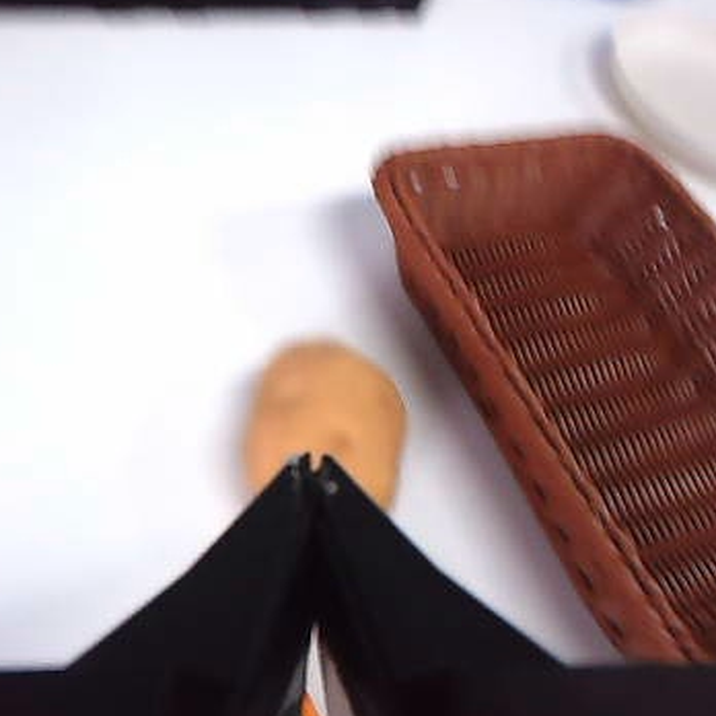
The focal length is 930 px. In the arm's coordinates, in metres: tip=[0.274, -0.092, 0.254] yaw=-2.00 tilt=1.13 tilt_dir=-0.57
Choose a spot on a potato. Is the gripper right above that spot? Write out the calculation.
Potato: at (328, 410)
Where the gripper would land: below the picture
Gap right in the picture ≈ 0.055 m
Gap up in the picture ≈ 0.140 m
Picture right, in the arm's axes = (cos(yaw), sin(yaw)) = (cos(-2.00), sin(-2.00)) = (-0.416, -0.909)
Picture up, in the arm's axes = (-sin(yaw), cos(yaw)) = (0.909, -0.416)
Move = gap right × picture right + gap up × picture up = 0.055 × (-0.416, -0.909) + 0.140 × (0.909, -0.416) = (0.104, -0.108) m
New position = tip + move = (0.274, -0.092) + (0.104, -0.108) = (0.378, -0.200) m
Distance to move = √(0.104² + (-0.108)²) = 0.150 m
Lined up (within 0.02 m)? 0.150 ≥ 0.02, so no
